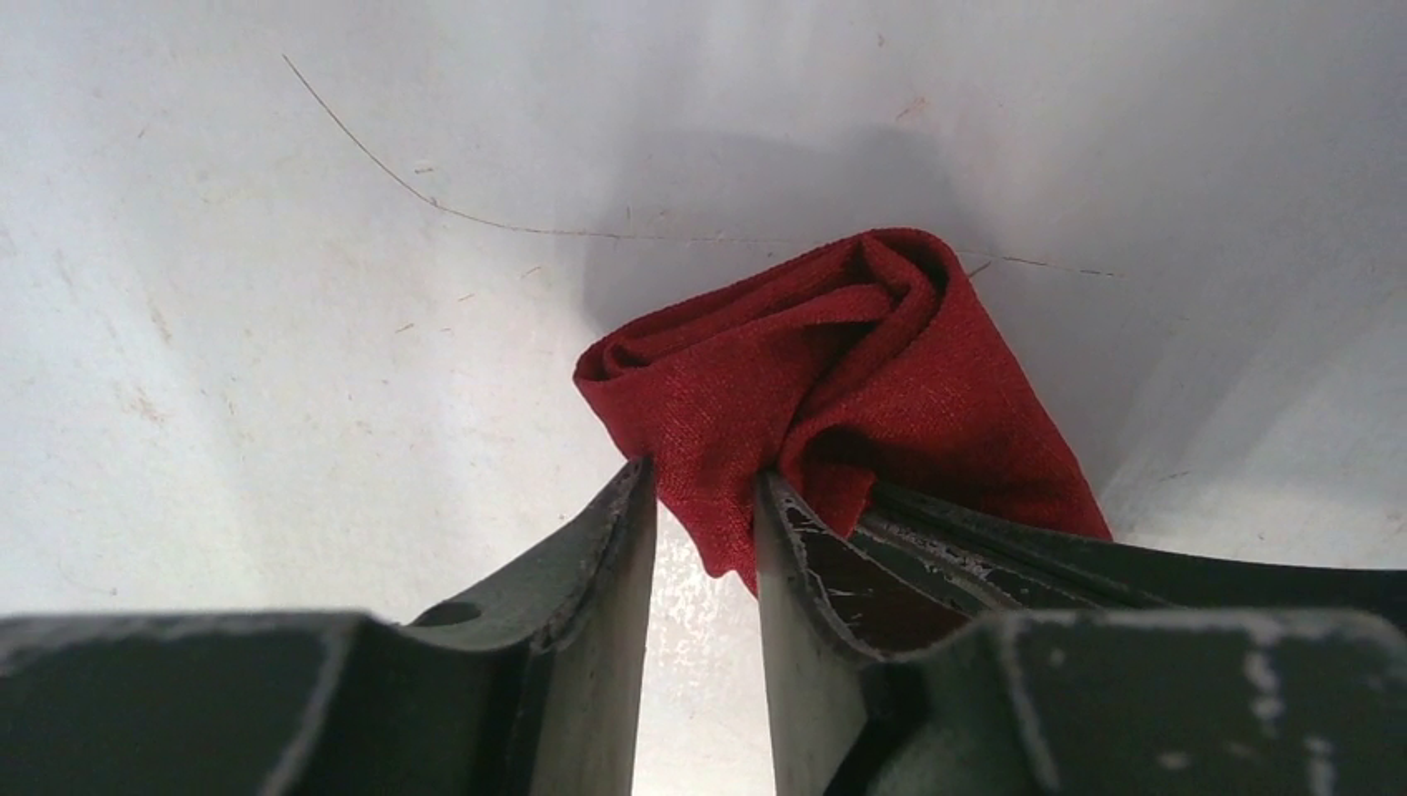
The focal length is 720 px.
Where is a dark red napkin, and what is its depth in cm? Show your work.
Pixel: (833, 373)
Opposite edges: (669, 507), (1021, 370)
Apparent span = √((1021 - 669)² + (507 - 370)²) = 378 px
Physical span ≈ 7.7 cm
Depth = focal length · physical span / apparent span = 720 · 7.7 / 378 = 14.7 cm
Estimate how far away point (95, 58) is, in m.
0.133
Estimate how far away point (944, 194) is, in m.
0.140
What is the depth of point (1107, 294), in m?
0.151
